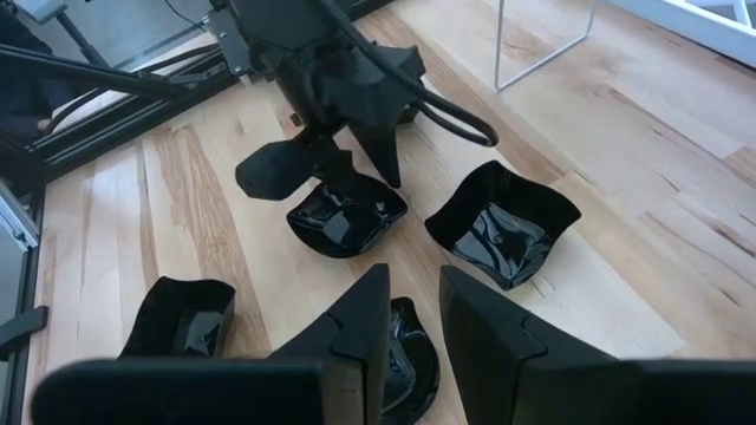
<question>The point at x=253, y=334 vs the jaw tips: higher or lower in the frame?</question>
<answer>lower</answer>
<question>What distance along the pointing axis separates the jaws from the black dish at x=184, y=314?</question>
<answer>7.1 inches</answer>
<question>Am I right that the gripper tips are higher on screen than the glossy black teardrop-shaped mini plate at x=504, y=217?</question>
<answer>no</answer>
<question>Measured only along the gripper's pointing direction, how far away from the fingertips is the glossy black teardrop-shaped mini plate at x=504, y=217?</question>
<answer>7.7 inches</answer>
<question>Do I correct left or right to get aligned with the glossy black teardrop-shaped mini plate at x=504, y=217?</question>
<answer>right</answer>
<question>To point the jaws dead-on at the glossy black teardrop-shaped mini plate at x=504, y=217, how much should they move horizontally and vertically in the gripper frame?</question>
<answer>right 3.7 inches, then down 2.2 inches</answer>
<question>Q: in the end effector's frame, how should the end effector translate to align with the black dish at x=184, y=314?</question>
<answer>left 6.9 inches, then down 5.5 inches</answer>
